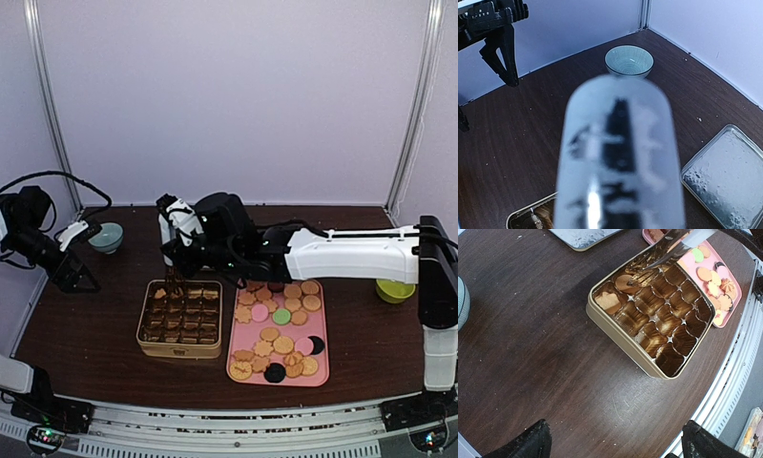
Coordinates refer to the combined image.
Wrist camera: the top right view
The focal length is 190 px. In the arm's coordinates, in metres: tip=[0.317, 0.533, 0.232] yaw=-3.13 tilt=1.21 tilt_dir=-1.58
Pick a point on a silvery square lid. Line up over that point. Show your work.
Silvery square lid: at (730, 176)
Going straight down, the gripper lands at: (616, 228)
Gap right in the picture ≈ 0.215 m
Gap up in the picture ≈ 0.071 m
Picture right, in the arm's axes = (cos(yaw), sin(yaw)) = (cos(-3.13), sin(-3.13)) = (-1.000, -0.012)
Picture up, in the arm's axes = (-sin(yaw), cos(yaw)) = (0.012, -1.000)
Move = gap right × picture right + gap up × picture up = 0.215 × (-1.000, -0.012) + 0.071 × (0.012, -1.000) = (-0.214, -0.074) m
Goal = tip + move = (0.317, 0.533) + (-0.214, -0.074) = (0.103, 0.459) m
Length of the move = √((-0.214)² + (-0.074)²) = 0.226 m
Lined up before moving (within 0.02 m)? 0.226 ≥ 0.02, so no
